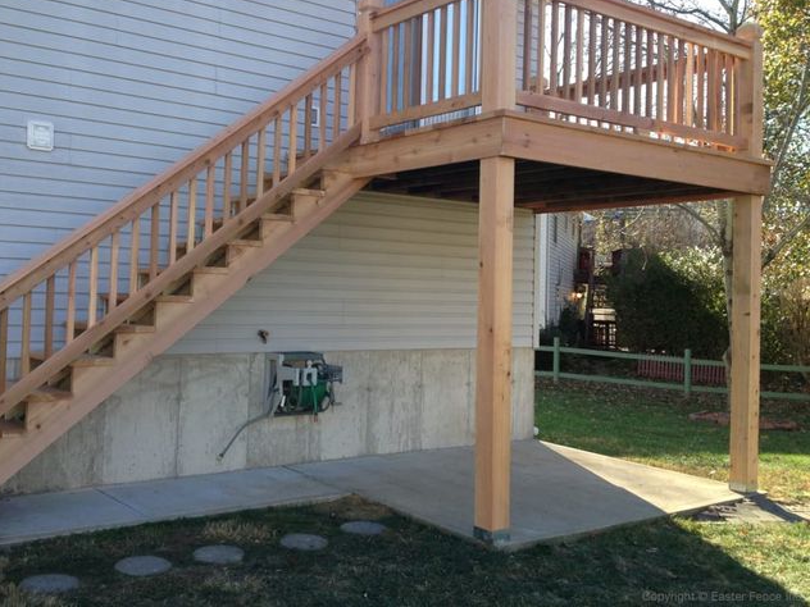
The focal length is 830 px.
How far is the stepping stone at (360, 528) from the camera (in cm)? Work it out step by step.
Opposite edges: (340, 526), (385, 529)
Physical size: about 28.0 cm
Size in the image = sqrt((385 - 340)^2 + (529 - 526)^2) = 45 px
Depth = focal length * physical size / size in the image = 830 * 28.0 / 45 = 516.4 cm
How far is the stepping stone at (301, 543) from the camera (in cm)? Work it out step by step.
Opposite edges: (279, 541), (327, 541)
Physical size: about 27.8 cm
Size in the image = 327 - 279 = 48 px
Depth = focal length * physical size / size in the image = 830 * 27.8 / 48 = 480.7 cm
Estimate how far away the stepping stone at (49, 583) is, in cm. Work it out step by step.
Opposite edges: (19, 584), (79, 583)
Physical size: about 28.6 cm
Size in the image = sqrt((79 - 19)^2 + (584 - 583)^2) = 60 px
Depth = focal length * physical size / size in the image = 830 * 28.6 / 60 = 395.6 cm
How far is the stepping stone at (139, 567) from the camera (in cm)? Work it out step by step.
Opposite edges: (114, 566), (171, 566)
Physical size: about 29.2 cm
Size in the image = 171 - 114 = 57 px
Depth = focal length * physical size / size in the image = 830 * 29.2 / 57 = 425.2 cm
